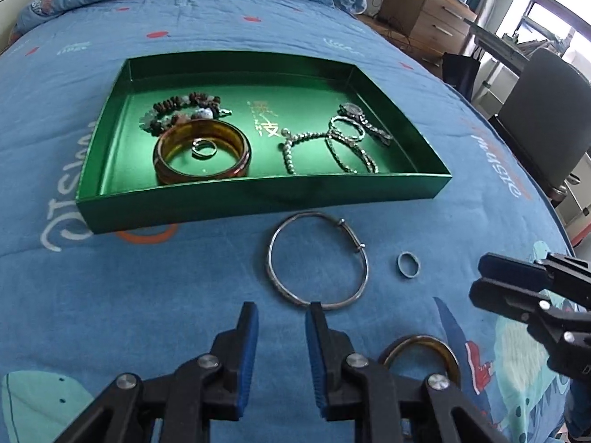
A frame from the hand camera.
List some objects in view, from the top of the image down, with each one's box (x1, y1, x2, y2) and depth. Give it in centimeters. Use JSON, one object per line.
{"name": "green tray", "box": [76, 51, 451, 233], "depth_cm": 17.2}
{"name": "brown bead bracelet", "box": [143, 92, 231, 137], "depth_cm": 23.0}
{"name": "brown bangle", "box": [153, 119, 251, 185], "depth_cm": 19.8}
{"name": "silver ring", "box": [192, 138, 218, 160], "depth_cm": 20.4}
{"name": "silver ring", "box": [266, 210, 369, 310], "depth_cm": 18.4}
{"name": "brown bangle", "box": [378, 334, 461, 388], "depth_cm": 14.7}

